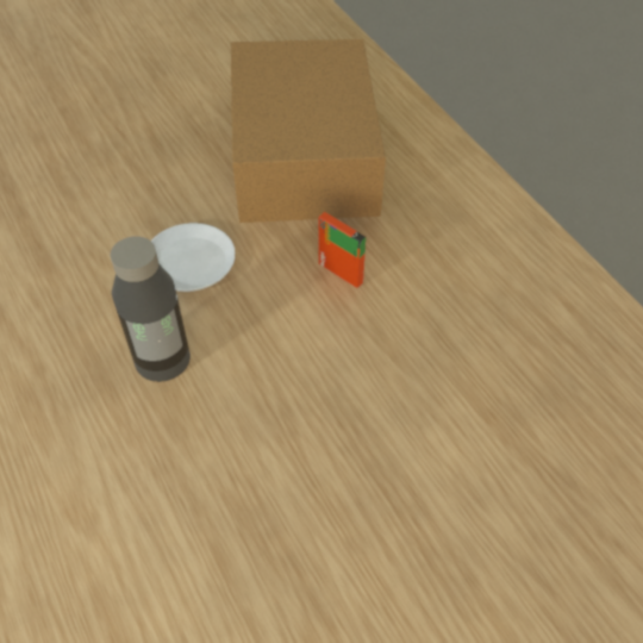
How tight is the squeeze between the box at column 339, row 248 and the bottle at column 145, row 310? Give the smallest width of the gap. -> 13.8 centimetres
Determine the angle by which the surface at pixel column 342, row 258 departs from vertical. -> 0°
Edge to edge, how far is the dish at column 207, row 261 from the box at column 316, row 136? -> 2.5 centimetres
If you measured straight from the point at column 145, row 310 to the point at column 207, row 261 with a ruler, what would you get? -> 15.2 centimetres
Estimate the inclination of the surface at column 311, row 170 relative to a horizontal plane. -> 90°
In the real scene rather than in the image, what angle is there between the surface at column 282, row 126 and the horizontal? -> 0°
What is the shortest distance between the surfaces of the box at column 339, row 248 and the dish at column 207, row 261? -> 7.2 centimetres
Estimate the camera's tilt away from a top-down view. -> 37°
